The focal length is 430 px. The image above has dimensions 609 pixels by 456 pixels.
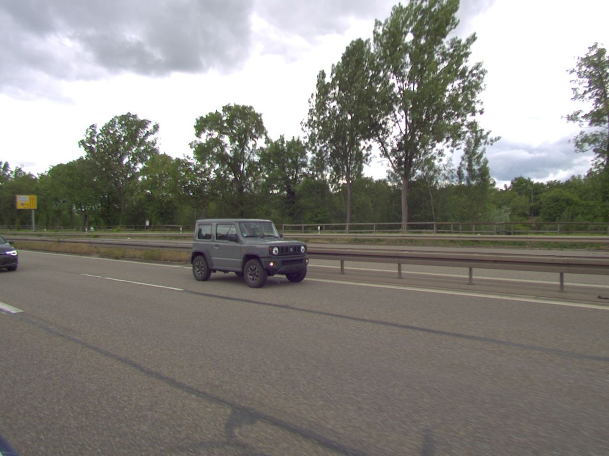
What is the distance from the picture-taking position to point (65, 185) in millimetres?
67832

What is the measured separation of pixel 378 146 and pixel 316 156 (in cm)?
717

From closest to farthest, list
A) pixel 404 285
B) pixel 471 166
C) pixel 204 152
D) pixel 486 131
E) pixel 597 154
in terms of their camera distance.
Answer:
1. pixel 404 285
2. pixel 597 154
3. pixel 486 131
4. pixel 471 166
5. pixel 204 152

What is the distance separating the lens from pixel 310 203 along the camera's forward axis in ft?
167

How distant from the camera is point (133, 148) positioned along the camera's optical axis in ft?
231

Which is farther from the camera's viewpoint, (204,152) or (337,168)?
(204,152)

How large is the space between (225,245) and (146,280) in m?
2.29

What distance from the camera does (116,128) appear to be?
6678 centimetres

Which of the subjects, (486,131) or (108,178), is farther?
(108,178)

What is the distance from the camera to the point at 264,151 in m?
44.1

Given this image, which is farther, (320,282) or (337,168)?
(337,168)

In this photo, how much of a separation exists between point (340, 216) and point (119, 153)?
3981 cm

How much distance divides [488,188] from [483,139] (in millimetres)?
4265

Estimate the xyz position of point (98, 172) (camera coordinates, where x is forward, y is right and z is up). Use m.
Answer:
(68.26, -31.82, 8.48)

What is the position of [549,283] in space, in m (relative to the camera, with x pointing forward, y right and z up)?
(9.61, 5.67, -1.24)

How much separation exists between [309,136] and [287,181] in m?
6.46

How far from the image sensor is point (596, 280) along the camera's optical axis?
9.95 metres

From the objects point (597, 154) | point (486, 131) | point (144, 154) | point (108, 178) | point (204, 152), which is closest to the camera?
point (597, 154)

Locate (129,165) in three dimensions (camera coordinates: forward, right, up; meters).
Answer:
(68.21, -27.18, 9.51)

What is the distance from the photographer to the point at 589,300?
7720 mm

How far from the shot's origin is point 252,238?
39.9ft

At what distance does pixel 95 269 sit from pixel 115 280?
3988 mm

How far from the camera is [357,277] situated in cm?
1151
